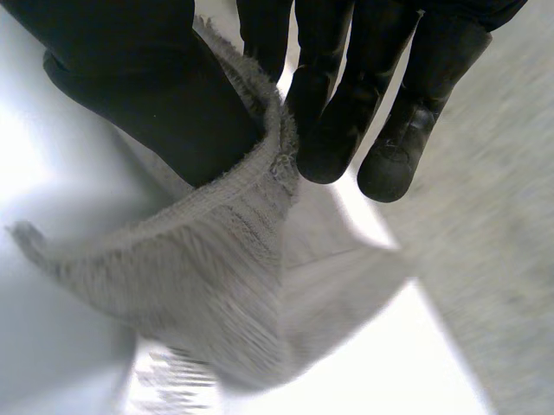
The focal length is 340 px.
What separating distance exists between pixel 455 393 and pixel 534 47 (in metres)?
0.48

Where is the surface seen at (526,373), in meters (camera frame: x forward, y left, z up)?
(0.464, -0.347, -0.232)

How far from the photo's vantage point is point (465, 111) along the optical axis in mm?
494

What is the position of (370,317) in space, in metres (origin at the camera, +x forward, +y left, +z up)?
(0.445, -0.126, -0.148)

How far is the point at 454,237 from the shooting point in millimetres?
506

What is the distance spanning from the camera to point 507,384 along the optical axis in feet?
1.56

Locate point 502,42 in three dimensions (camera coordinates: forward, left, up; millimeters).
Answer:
(469, -317, 225)

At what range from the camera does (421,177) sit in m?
0.53

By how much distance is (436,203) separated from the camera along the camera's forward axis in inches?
20.40

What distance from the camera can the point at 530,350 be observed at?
0.46 m

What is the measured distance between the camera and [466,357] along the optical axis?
0.50 metres

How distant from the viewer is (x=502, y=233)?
474 mm

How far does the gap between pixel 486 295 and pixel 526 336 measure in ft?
0.23

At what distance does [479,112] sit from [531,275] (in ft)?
0.78

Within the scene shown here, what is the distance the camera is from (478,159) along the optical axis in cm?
48.7

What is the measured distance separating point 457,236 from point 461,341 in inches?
6.17

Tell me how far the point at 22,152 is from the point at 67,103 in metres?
0.08

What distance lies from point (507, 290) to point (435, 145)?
230 mm
